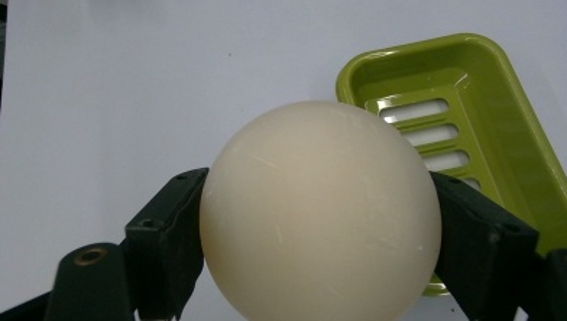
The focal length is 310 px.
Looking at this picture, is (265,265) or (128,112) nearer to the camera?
(265,265)

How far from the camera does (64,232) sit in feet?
0.633

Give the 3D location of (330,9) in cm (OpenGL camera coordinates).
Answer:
(3.5, 11.2, -23.4)

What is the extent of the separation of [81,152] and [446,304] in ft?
0.791

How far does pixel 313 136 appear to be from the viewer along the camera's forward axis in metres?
0.075

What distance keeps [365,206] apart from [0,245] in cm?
23.4

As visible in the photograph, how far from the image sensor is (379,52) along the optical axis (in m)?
0.176

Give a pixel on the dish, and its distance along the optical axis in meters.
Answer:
(482,100), 0.180 meters

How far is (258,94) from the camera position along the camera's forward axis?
8.45 inches

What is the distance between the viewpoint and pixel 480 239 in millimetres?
69

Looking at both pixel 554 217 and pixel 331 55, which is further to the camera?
pixel 331 55

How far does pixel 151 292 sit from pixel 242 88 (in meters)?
0.168

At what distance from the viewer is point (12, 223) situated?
19.7 cm

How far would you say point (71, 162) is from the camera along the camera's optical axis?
20.8cm

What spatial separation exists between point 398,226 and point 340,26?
0.631ft

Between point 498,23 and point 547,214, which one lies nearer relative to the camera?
point 547,214

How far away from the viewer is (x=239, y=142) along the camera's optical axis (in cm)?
8.0

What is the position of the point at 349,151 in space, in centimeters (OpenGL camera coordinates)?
(1.5, 0.2, -7.3)
